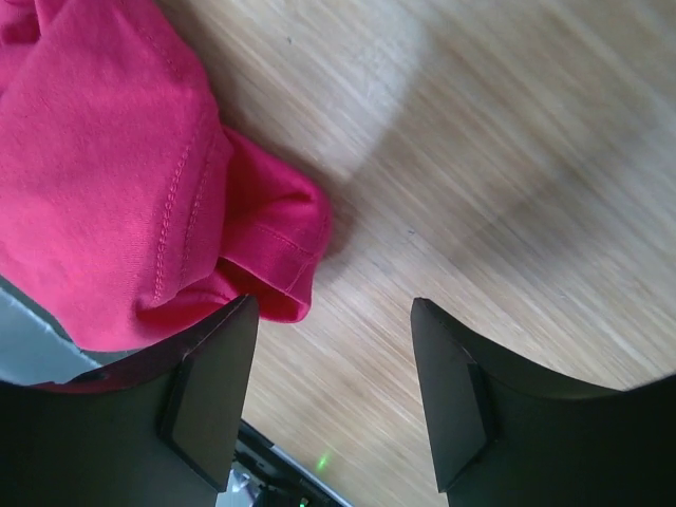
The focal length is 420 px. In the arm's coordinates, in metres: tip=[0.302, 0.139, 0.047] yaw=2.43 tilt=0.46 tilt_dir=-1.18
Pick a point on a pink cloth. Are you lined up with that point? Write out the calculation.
Pink cloth: pixel (144, 216)
Where the gripper would land: (367, 248)
Gap right in the picture ≈ -0.062 m
Gap up in the picture ≈ 0.030 m
Picture right, in the arm's axes = (cos(yaw), sin(yaw)) = (cos(2.43), sin(2.43)) = (-0.757, 0.653)
Picture up, in the arm's axes = (-sin(yaw), cos(yaw)) = (-0.653, -0.757)
Move = gap right · picture right + gap up · picture up = -0.062 · (-0.757, 0.653) + 0.030 · (-0.653, -0.757) = (0.027, -0.063) m
New position = tip + move = (0.302, 0.139) + (0.027, -0.063) = (0.329, 0.076) m
Length of the move = √(0.027² + (-0.063)²) = 0.069 m
Lined up (within 0.02 m)? 0.069 ≥ 0.02, so no
